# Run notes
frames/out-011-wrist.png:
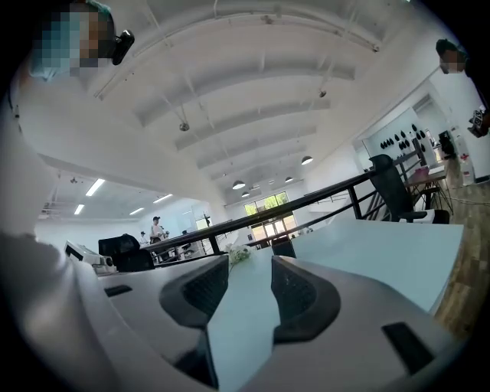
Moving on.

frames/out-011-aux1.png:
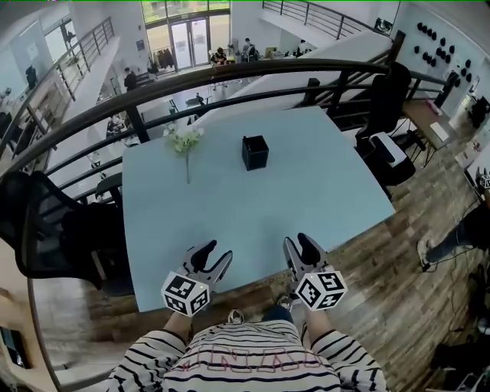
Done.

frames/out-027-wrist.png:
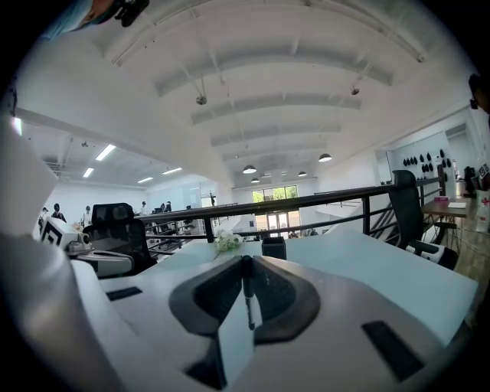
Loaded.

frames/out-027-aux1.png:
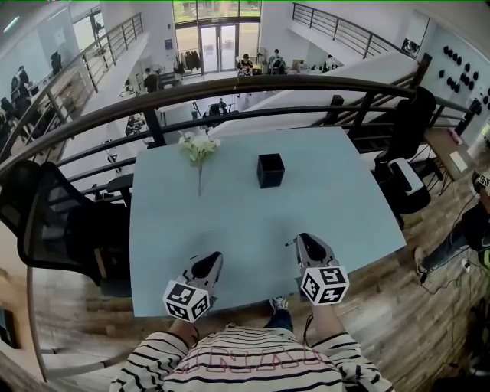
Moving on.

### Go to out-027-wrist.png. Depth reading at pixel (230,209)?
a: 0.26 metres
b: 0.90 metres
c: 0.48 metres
b

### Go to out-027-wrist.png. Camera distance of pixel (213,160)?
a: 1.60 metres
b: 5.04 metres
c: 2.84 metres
b

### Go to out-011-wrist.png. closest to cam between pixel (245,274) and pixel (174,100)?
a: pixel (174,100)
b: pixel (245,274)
b

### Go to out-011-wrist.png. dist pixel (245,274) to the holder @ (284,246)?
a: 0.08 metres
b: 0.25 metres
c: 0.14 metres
b

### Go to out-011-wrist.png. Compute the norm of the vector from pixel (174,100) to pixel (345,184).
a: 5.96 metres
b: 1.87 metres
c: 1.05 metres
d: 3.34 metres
d

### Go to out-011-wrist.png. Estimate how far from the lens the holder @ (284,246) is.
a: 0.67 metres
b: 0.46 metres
b

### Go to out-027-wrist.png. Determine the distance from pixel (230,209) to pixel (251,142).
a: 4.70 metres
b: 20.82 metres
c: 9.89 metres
a

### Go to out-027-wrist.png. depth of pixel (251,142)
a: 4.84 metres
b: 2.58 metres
a

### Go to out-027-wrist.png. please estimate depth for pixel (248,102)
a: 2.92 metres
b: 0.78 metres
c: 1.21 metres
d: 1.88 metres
a

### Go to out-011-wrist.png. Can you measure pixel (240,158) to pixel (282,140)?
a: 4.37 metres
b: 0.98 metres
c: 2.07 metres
c

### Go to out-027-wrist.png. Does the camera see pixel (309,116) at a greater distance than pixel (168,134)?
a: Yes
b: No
a

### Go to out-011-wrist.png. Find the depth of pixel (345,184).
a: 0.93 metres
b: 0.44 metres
a

